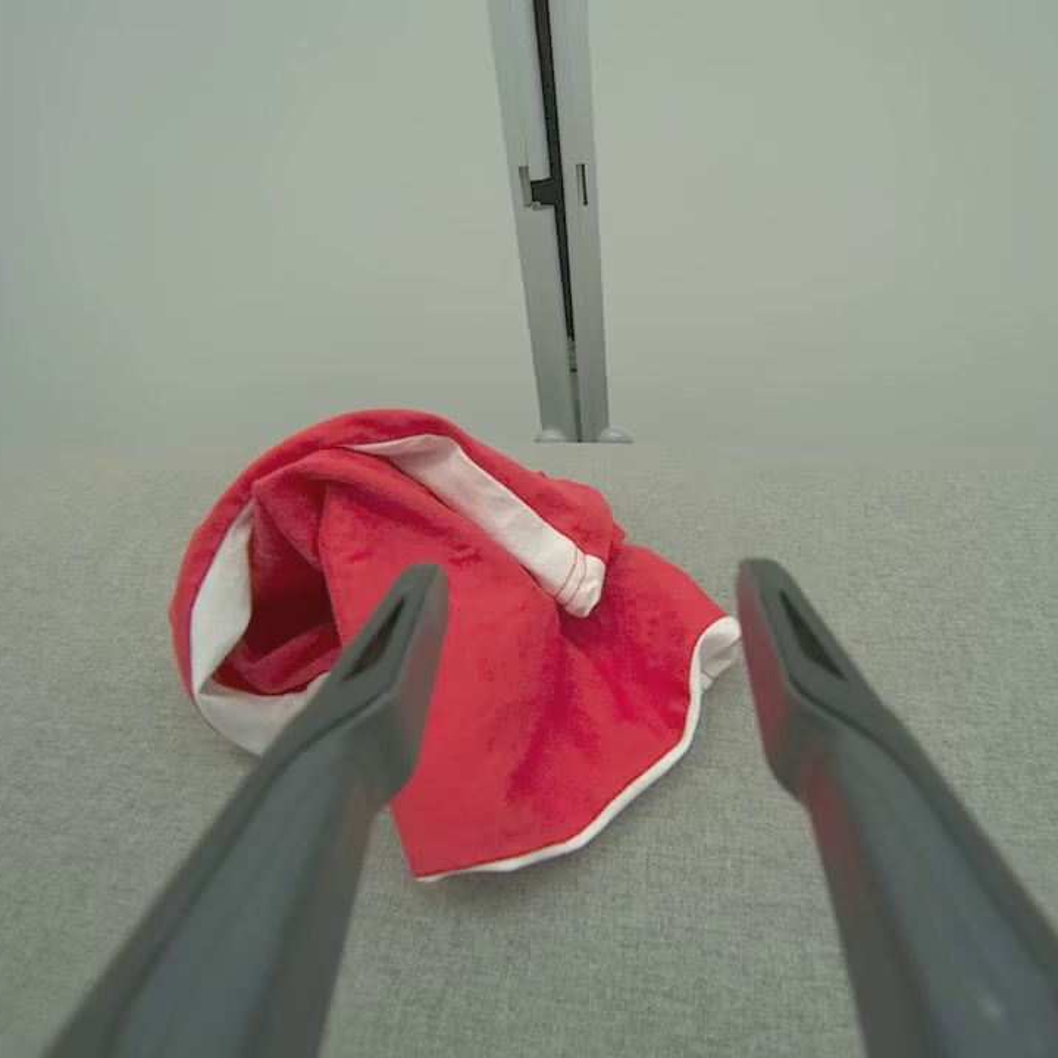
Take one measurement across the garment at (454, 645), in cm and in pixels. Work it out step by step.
Real size ≈ 16.2 cm
Opposite edges: (233, 484), (646, 785)
Size in pixels = √((646 - 233)² + (785 - 484)²) = 511 px
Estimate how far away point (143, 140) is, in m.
0.71
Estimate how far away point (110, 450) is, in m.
0.54
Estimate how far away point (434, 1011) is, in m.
0.19
